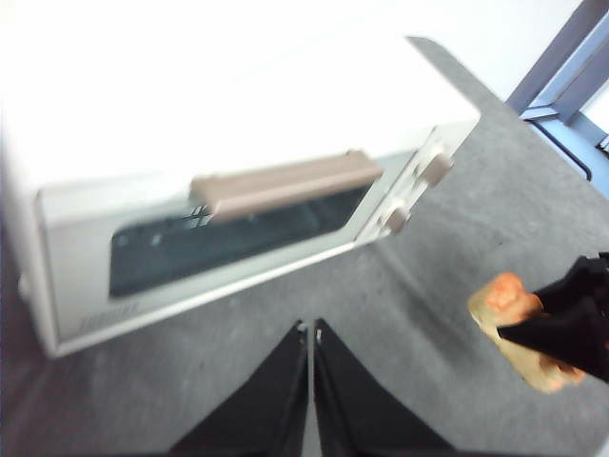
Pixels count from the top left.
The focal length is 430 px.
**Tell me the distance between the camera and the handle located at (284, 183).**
I'd estimate 10.5 inches.

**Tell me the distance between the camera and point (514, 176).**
I'd estimate 30.6 inches.

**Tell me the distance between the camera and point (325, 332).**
I'd estimate 4.2 inches.

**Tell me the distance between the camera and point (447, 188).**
I'd estimate 26.7 inches.

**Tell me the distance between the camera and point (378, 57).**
I'd estimate 15.6 inches.

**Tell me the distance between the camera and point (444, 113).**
I'd estimate 14.7 inches.

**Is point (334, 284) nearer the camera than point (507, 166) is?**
yes

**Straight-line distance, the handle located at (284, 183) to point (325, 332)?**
It's about 6.7 inches.

